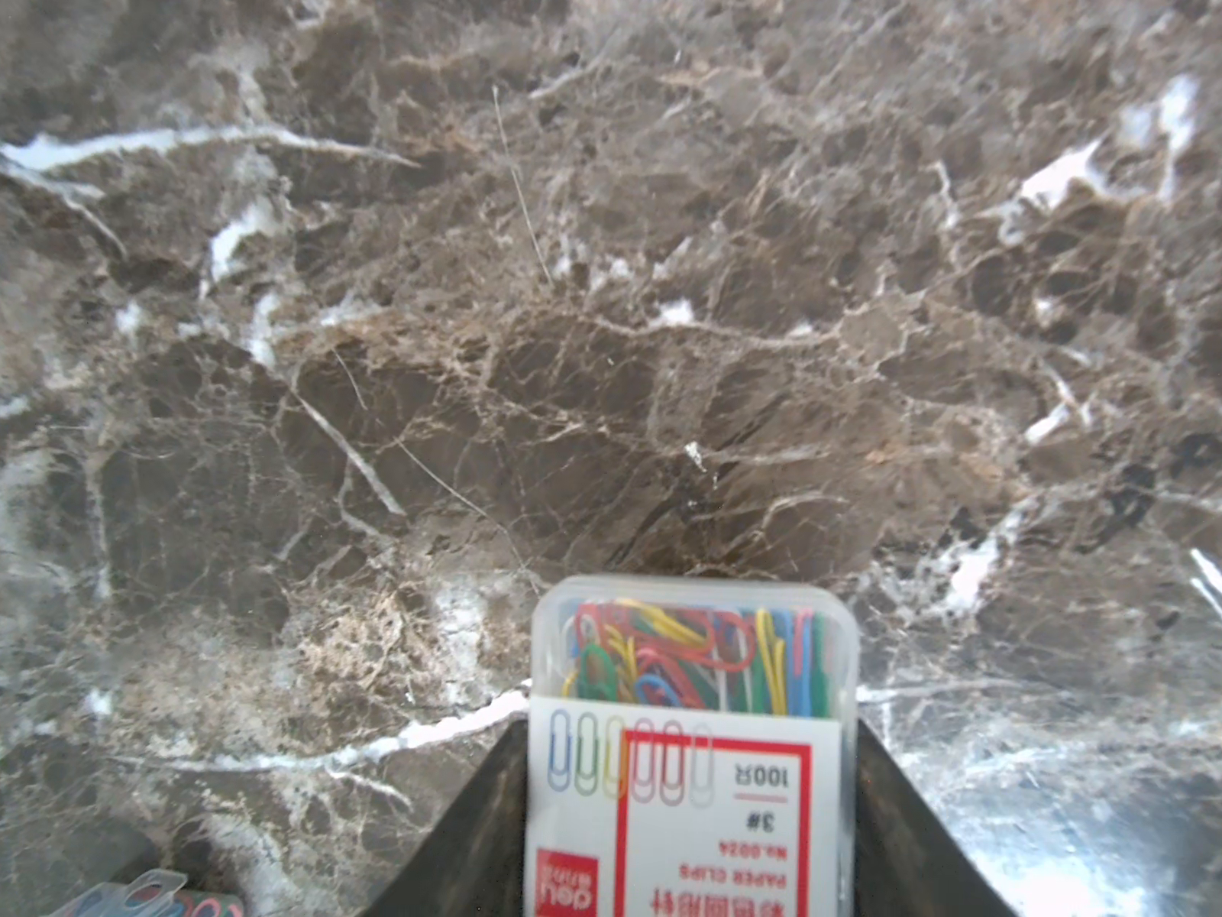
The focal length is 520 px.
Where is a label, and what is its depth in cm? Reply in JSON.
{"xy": [682, 807], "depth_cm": 7.7}
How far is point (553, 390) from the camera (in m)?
0.135
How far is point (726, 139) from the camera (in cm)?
13.0
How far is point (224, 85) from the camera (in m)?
0.144
